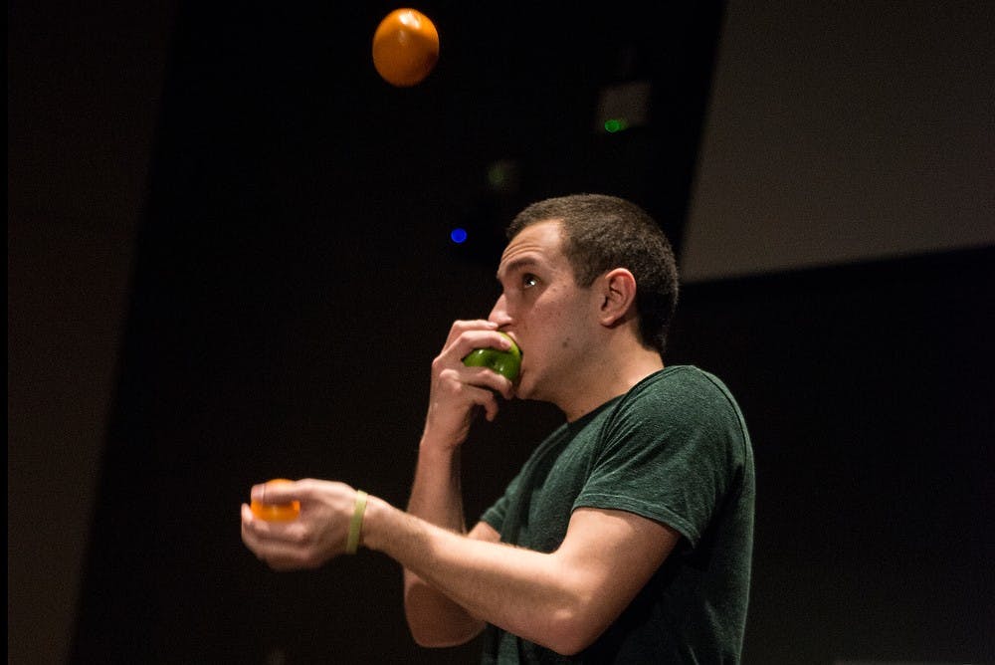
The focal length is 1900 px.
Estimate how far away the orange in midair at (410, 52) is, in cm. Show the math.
Endpoints: (405, 7), (405, 87)
True size ≈ 17.4 cm
Size in the image = 87 − 7 = 80 px
Depth = focal length × true size / size in the image = 1900 × 17.4 / 80 = 413.2 cm
